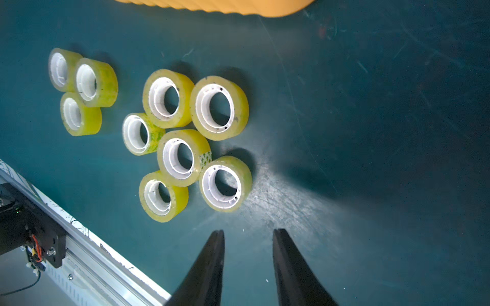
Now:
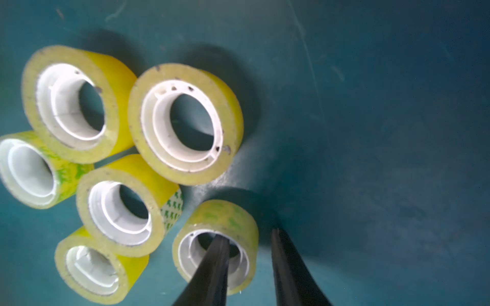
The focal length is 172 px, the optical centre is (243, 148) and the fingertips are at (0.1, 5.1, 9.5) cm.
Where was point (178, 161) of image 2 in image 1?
[211, 127]
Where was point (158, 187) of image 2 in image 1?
[199, 143]
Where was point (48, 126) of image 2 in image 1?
[150, 108]
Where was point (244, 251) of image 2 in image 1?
[240, 184]
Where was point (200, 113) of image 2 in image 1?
[225, 103]
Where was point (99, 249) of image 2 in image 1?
[163, 182]
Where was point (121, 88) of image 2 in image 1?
[187, 89]
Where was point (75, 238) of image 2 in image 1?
[152, 174]
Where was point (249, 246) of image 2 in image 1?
[243, 182]
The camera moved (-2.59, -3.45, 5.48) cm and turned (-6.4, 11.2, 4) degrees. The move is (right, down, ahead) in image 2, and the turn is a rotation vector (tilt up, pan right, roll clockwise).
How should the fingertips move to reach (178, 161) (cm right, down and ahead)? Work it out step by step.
In image 1: (211, 127)
Lens distortion: small, but non-square pixels can throw off triangulation
Depth by eye ≈ 8.0 cm
Right of the camera = (x - centre x) · depth / focal length = (178 - 243) · 8.0 / 172 = -3.0 cm
Down from the camera = (y - centre y) · depth / focal length = (161 - 148) · 8.0 / 172 = 0.6 cm
Offset = (right, down, depth) - fingertips = (-3.0, 0.6, 8.0) - (0.1, 5.1, 9.5) = (-3.1, -4.5, -1.5) cm
Is that point where the fingertips would close? no
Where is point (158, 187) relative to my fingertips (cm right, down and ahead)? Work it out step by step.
In image 1: (199, 143)
Lens distortion: small
Corrected for the turn = (199, 143) rotated by (6.4, -11.2, -4) degrees = (159, 127)
Parallax in y = 127 - 187 = -60 px
Pixels from centre = 127 - 148 = -21 px
Depth = (focal length · move down - pixels from centre · move ahead) / parallax = (172 · (-3.45) - (-21) · 5.48) / (-60) = (-593.4 - (-115.08)) / (-60) = -478.32 / (-60) = 8.0 cm
Right of the camera = (x - centre x) · depth / focal length = (158 - 243) · 8.0 / 172 = -4.0 cm
Down from the camera = (y - centre y) · depth / focal length = (187 - 148) · 8.0 / 172 = 1.8 cm
Offset = (right, down, depth) - fingertips = (-4.0, 1.8, 8.0) - (0.1, 5.1, 9.5) = (-4.1, -3.3, -1.5) cm
Is that point where the fingertips would close? no
